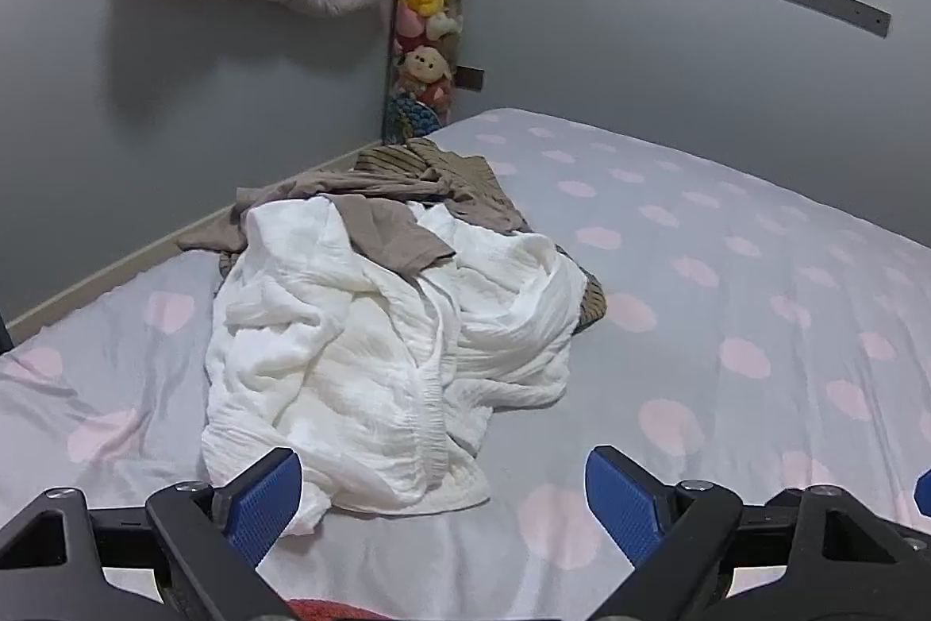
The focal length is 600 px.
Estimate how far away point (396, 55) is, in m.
2.097
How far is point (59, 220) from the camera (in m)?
1.192
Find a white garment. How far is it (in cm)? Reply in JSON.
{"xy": [330, 357], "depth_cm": 47.6}
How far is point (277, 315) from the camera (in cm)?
49.5
